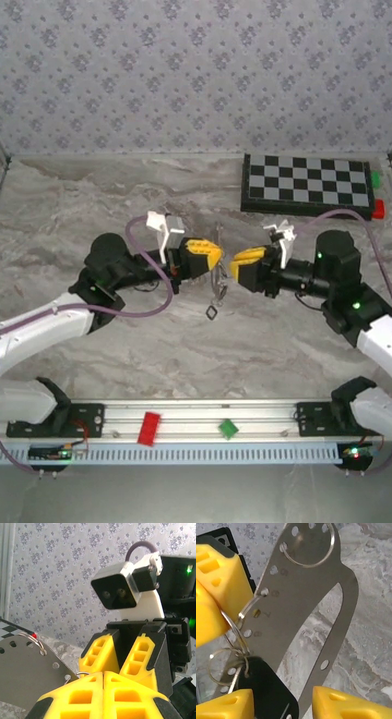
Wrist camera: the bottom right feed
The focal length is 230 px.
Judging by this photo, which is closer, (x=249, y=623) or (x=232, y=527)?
(x=249, y=623)

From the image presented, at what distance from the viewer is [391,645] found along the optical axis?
39.8 cm

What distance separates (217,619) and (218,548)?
5.3 cm

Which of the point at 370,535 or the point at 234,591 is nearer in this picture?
the point at 234,591

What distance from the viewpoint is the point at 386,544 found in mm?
618

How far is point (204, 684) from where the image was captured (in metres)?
0.539

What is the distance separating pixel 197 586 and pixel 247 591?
2.5cm

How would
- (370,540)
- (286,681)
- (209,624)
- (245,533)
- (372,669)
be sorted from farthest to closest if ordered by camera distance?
(245,533) → (370,540) → (286,681) → (372,669) → (209,624)

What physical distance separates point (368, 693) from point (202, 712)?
33.0 cm

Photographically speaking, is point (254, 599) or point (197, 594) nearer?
point (197, 594)

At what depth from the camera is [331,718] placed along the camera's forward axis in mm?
68

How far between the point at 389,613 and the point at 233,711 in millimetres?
430

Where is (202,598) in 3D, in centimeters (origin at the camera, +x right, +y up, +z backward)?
(-3.6, 0.9, -8.8)

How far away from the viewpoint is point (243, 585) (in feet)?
0.355

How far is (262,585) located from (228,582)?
2.5 centimetres

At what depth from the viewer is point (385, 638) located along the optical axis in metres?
0.413

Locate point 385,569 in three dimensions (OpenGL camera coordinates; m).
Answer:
(0.215, 0.122, -0.546)

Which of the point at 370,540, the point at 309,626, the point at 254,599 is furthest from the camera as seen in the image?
the point at 370,540

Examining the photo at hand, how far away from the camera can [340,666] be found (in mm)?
414

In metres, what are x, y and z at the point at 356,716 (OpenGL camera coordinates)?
(0.020, -0.030, -0.075)

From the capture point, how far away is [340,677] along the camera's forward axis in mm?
398

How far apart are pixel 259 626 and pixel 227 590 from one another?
3.4cm

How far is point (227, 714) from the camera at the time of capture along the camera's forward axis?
0.070 metres
